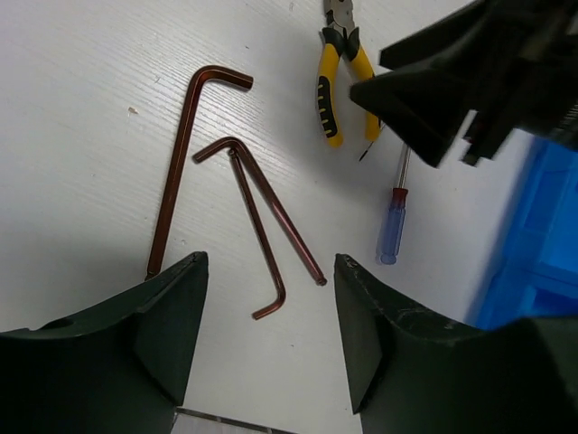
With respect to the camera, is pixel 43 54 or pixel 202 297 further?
pixel 43 54

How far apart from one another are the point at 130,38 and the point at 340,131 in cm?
18.1

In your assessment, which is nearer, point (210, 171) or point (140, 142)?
point (140, 142)

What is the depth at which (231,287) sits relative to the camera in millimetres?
303

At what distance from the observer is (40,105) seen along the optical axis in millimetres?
240

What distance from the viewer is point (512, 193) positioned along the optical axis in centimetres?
40.2

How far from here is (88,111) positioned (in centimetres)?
25.0

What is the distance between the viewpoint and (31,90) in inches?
9.32

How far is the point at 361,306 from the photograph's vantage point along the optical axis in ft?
0.31

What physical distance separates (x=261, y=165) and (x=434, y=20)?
221mm

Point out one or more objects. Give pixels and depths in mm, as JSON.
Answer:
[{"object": "blue-handled screwdriver", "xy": [393, 225], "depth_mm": 341}]

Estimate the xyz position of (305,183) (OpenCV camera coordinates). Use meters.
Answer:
(0.021, -0.033, 0.313)

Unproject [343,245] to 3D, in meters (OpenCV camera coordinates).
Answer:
(0.058, 0.024, 0.335)

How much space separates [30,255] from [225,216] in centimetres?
14.2

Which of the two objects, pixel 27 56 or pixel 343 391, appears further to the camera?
pixel 343 391

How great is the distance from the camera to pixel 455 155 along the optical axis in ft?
1.20

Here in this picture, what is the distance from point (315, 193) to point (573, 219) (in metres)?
0.36

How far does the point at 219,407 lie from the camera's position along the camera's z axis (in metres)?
0.32
